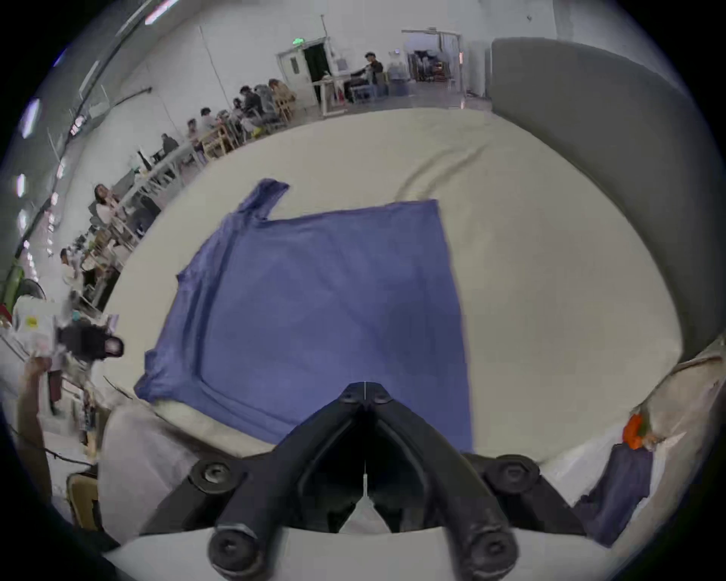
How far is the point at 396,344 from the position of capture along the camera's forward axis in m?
0.246

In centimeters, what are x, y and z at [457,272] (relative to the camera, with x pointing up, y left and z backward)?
(2.6, -13.4, -28.6)

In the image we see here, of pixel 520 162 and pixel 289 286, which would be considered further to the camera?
pixel 520 162

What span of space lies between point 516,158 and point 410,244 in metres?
0.529

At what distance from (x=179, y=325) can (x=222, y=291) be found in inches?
4.87

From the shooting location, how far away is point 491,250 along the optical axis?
11.62 inches

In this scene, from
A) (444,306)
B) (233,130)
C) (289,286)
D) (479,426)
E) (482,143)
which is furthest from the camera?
(233,130)

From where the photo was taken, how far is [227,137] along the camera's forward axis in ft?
10.624

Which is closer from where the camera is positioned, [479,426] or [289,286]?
[479,426]

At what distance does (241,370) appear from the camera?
26.2 centimetres

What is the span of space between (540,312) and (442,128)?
77.5 cm

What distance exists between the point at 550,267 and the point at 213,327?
56.9 cm

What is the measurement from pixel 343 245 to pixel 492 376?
0.949 feet

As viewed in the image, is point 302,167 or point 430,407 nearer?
point 430,407

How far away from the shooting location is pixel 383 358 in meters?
0.240

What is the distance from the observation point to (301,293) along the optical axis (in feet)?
1.023

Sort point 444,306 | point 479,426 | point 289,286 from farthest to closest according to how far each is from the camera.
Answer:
point 289,286, point 444,306, point 479,426

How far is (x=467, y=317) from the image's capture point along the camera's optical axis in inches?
9.78

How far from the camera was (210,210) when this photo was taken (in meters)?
0.589

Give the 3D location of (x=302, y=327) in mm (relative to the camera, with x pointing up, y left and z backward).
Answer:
(-50, 82, -281)

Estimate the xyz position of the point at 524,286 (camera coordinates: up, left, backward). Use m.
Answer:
(0.005, -0.232, -0.252)

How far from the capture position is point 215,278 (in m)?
0.372
